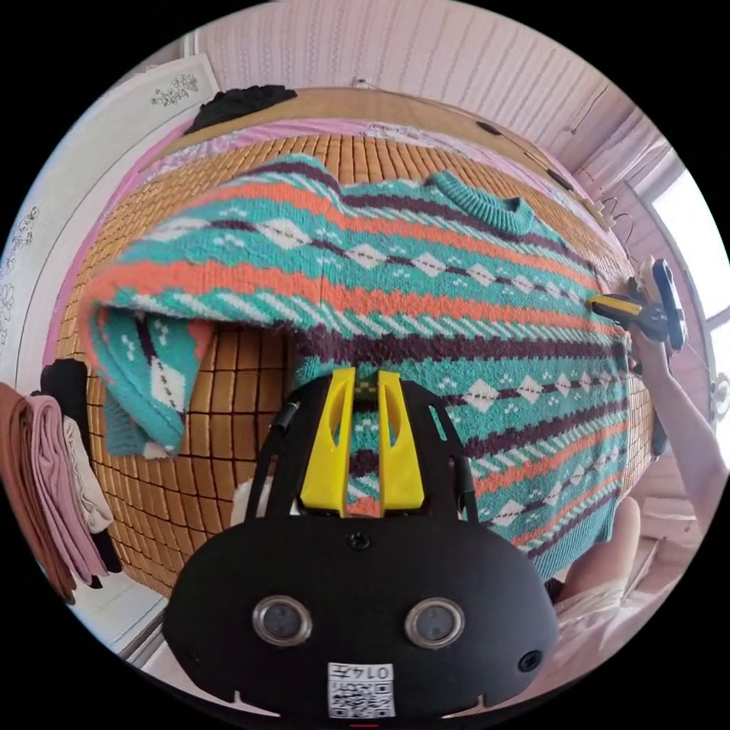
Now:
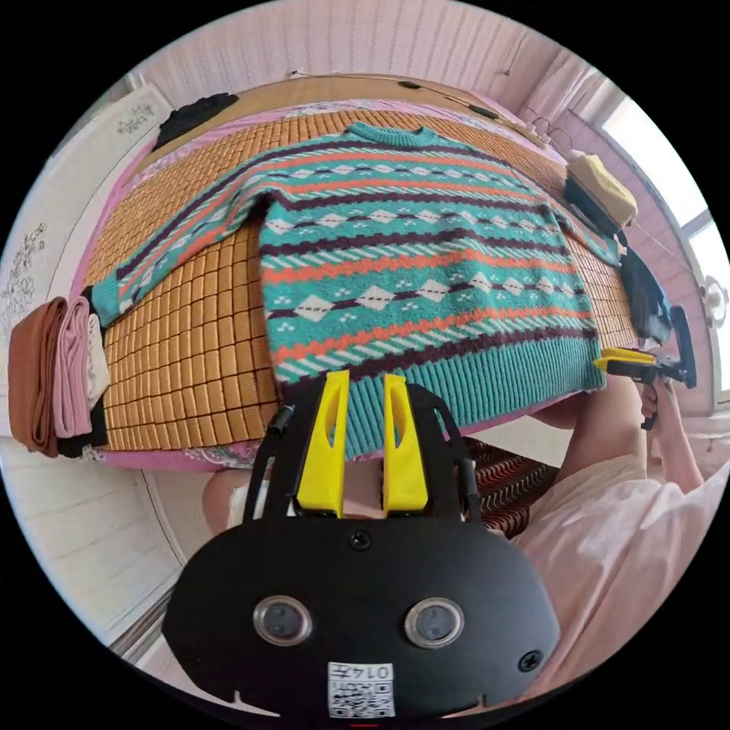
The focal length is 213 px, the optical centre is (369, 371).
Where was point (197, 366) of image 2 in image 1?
hidden
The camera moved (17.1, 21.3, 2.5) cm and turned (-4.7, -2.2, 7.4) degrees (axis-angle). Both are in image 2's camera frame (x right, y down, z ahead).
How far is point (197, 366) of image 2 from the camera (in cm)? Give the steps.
In image 1: hidden, so can't triangulate
Depth ≈ 21.6 cm
